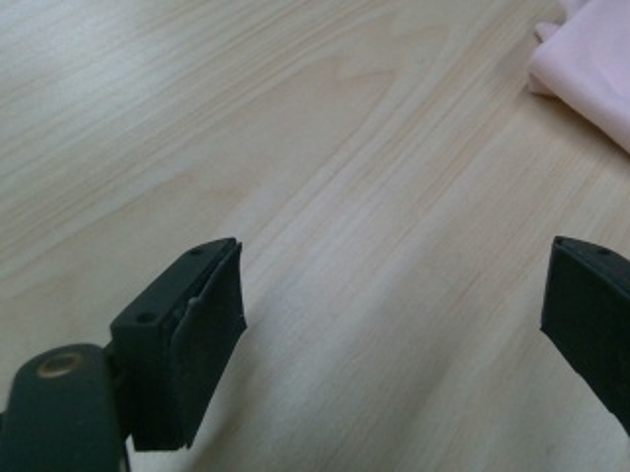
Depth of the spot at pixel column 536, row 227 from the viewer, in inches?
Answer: 5.5 inches
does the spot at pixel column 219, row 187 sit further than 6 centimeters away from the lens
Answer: yes
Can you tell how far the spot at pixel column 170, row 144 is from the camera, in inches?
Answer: 5.9 inches
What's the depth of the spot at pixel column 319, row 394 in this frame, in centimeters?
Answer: 11.4 centimeters
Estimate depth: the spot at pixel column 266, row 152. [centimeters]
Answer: 15.0 centimeters
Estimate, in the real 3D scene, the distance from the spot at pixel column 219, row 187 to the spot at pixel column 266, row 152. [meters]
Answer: 0.021 meters
